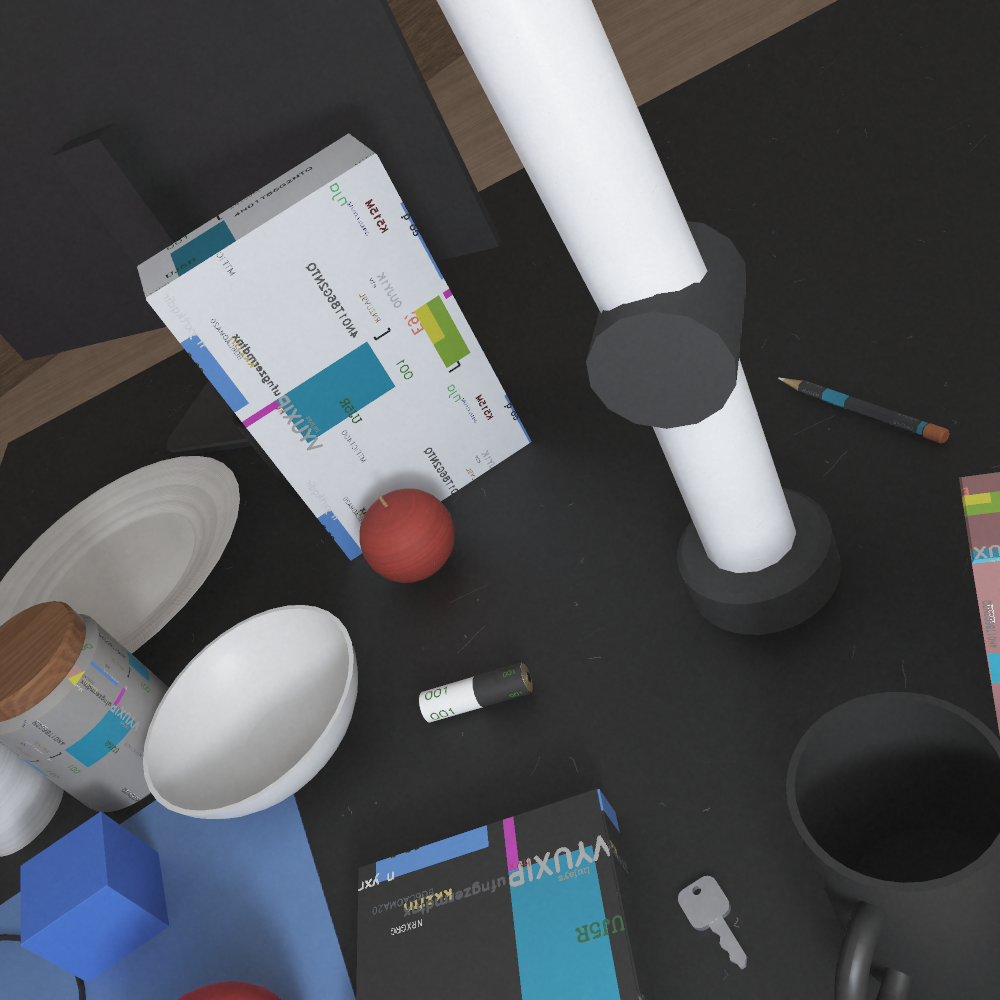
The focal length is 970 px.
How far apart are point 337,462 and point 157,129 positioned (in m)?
0.32

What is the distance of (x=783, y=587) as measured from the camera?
19.43 inches

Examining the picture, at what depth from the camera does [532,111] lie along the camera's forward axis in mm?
349

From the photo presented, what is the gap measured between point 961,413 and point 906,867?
0.923 feet

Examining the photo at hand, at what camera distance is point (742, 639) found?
0.52m

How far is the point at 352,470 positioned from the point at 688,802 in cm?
32.9

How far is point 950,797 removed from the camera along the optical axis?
1.266 ft

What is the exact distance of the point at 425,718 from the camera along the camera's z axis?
0.56 metres

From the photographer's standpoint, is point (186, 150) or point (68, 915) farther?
point (186, 150)

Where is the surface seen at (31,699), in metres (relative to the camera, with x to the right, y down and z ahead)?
(-0.271, 0.115, 0.559)

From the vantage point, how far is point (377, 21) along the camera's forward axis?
64.3 cm

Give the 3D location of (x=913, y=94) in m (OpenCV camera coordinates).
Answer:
(0.360, -0.353, 0.842)

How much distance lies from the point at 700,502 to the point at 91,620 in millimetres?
387

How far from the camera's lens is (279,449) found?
25.43 inches

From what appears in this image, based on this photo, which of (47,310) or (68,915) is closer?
(68,915)

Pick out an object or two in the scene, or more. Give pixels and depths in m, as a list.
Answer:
- pencil (871, 410): 0.590 m
- jar (76, 705): 0.574 m

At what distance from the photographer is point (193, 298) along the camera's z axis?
57.5 centimetres

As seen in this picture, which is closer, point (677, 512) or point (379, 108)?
point (677, 512)
